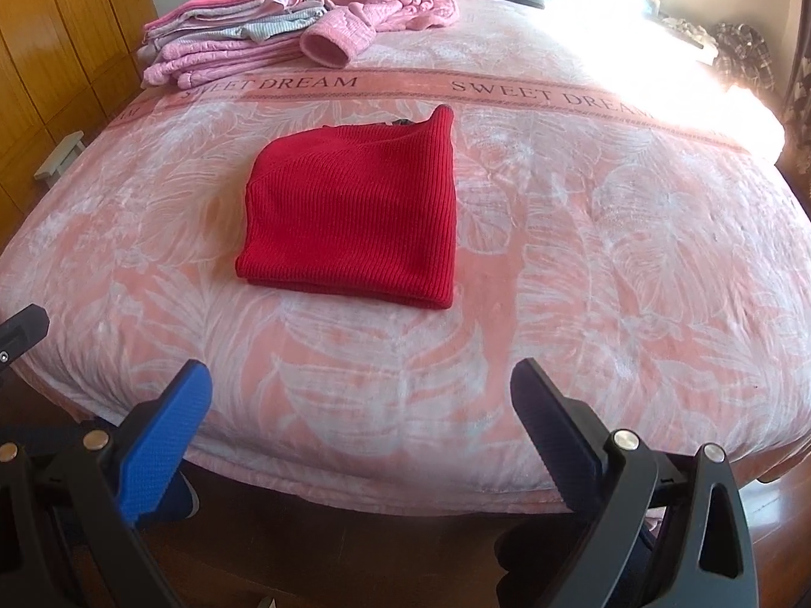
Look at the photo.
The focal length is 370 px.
[request] How far is it from the red knitted sweater at (352, 209) over to the pink bedspread at (661, 271)? [cm] Return JSON.
[reply] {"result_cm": 35.8}
[request] In this picture, how far from the camera is the pink bedspread at (661, 271)? [cm] Return JSON.
[reply] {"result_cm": 31.3}
[request] Quick check: the red knitted sweater at (352, 209) wider than 52cm? Return JSON.
[reply] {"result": false}
